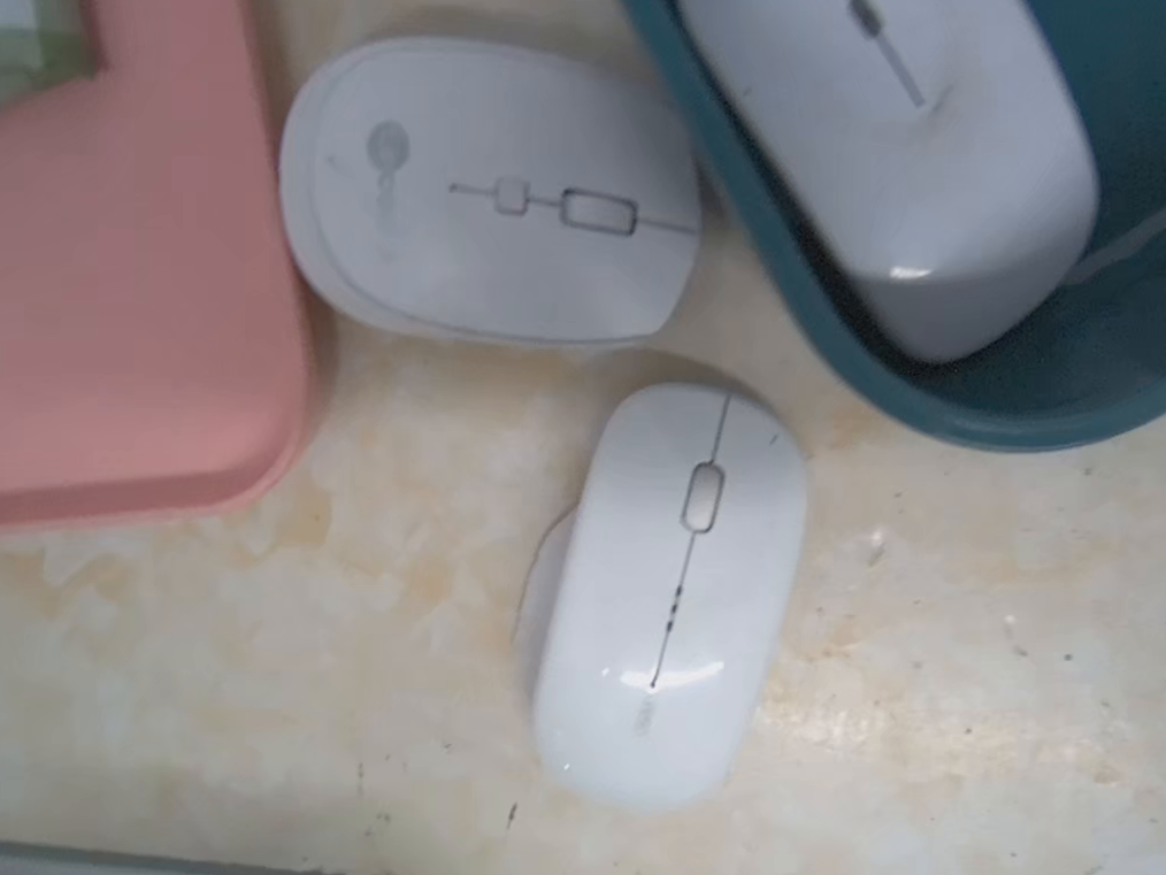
Would the NumPy slice img[:, :img.shape[1] // 2] include the part of the pink tray seen at (4,334)?
Yes.
If the pink tray seen at (4,334) gets towed away from the middle of the image, which side goes last, left or right?
Right.
